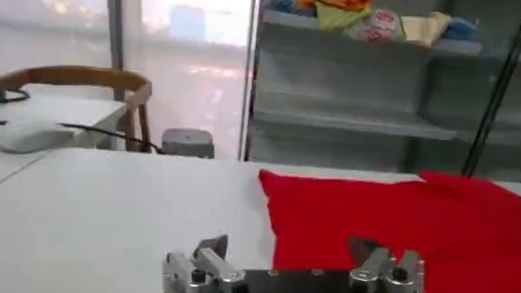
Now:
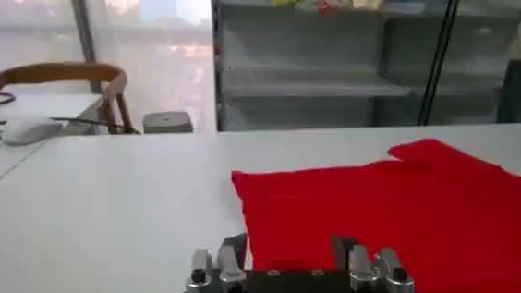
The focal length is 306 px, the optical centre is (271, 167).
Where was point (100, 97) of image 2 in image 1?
[122, 106]
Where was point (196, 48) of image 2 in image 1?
[229, 67]
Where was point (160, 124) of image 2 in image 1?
[181, 141]
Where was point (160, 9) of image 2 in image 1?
[196, 24]
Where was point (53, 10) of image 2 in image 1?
[87, 14]
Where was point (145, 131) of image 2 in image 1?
[164, 147]
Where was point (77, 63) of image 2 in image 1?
[103, 69]
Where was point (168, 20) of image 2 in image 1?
[203, 36]
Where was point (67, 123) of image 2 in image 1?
[80, 131]
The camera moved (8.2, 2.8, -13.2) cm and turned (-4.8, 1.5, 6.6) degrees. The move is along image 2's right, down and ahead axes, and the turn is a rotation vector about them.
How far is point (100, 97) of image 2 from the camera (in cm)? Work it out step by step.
In image 1: (122, 106)
Lens distortion: small
Corrected for the turn = (122, 106) rotated by (4.8, -1.5, -6.6) degrees = (101, 97)
Shift in x = 101 - 100 = 1 px, too small to triangulate
Estimated depth ~ 89.4 cm
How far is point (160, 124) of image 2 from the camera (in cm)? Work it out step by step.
In image 1: (181, 141)
Lens distortion: small
Corrected for the turn = (181, 141) rotated by (4.8, -1.5, -6.6) degrees = (167, 126)
Shift in x = 167 - 160 = 7 px, too small to triangulate
Estimated depth ~ 160.5 cm
